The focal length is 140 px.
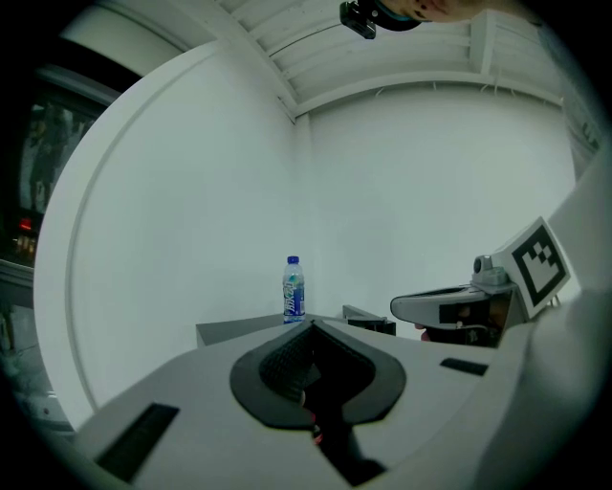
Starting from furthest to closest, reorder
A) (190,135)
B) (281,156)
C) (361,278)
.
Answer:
(281,156), (361,278), (190,135)

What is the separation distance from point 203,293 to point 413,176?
1160 mm

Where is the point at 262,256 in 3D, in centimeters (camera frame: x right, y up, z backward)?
(-20.5, -4.1, -63.5)

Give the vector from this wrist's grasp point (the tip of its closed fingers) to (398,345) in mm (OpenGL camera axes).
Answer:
(40, 1, 49)

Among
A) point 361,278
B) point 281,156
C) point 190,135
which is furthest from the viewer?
point 281,156

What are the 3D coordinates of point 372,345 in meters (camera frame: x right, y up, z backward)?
(0.036, -0.054, -0.067)

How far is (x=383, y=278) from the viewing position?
0.684 meters

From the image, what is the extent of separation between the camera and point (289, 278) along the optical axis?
43.6cm

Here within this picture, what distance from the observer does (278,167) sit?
837 mm

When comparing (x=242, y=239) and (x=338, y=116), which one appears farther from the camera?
(x=338, y=116)

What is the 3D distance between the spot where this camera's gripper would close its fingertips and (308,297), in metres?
0.708

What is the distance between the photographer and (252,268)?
0.575 metres

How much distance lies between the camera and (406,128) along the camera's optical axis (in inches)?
29.74

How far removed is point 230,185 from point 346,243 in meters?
0.637

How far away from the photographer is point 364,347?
0.061 m

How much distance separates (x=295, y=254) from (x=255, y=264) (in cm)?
30.6

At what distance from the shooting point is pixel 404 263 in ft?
2.154

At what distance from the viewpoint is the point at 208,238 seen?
1.398ft

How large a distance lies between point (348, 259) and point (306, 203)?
1.453ft

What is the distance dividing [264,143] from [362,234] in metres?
0.790

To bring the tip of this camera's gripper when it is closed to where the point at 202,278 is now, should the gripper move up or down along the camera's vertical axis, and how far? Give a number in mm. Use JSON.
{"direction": "down", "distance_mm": 43}

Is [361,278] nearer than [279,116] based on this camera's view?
Yes

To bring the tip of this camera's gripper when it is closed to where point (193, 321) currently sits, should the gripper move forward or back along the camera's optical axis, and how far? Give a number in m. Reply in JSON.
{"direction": "forward", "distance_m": 0.222}

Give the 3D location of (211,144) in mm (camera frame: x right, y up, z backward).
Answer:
(-385, 414, -443)

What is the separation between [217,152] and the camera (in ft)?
1.537

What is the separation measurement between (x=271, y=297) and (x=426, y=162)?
3.920ft

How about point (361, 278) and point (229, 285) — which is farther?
point (361, 278)
